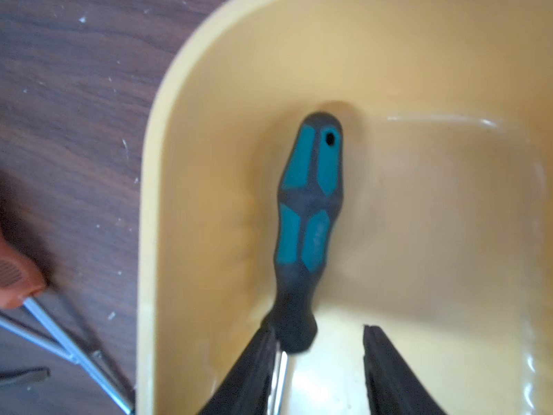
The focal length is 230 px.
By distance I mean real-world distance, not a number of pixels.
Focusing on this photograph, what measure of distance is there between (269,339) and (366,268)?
0.059 metres

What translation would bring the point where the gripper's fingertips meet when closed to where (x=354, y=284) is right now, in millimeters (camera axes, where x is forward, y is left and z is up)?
(24, -22, 14)

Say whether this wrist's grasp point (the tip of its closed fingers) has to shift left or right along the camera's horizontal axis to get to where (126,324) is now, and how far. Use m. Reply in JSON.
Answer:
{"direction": "left", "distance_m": 0.107}

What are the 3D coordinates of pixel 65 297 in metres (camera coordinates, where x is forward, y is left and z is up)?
(0.163, 0.128, -0.052)

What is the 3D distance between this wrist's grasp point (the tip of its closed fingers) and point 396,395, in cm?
3.8

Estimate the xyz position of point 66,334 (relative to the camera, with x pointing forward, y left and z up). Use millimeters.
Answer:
(156, 122, -70)

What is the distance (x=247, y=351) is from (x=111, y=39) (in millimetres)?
188

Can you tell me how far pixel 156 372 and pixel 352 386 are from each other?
0.093 metres

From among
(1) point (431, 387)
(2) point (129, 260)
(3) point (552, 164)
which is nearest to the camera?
(3) point (552, 164)

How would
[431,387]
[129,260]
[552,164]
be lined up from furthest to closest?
[129,260] → [431,387] → [552,164]

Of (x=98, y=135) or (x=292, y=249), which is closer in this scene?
(x=292, y=249)

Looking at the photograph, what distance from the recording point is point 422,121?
4.09 inches

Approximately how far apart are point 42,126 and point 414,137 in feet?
0.736

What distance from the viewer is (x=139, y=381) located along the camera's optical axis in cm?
7.6

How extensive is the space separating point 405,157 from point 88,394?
0.731 feet

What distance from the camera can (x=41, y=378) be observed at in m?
0.164

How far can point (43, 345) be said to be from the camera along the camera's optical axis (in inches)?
6.32

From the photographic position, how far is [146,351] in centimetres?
7.4

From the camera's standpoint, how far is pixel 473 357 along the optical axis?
0.101 meters

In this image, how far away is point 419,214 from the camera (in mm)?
108

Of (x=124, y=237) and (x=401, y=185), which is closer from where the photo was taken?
(x=401, y=185)

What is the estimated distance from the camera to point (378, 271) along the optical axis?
113mm

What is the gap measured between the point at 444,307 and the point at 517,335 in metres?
0.034

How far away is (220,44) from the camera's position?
6.5cm

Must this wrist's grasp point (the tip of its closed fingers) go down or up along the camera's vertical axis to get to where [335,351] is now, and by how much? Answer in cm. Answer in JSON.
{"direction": "down", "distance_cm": 1.8}

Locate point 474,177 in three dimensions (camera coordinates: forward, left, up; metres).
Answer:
(0.101, -0.097, 0.014)

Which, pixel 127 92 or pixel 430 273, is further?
pixel 127 92
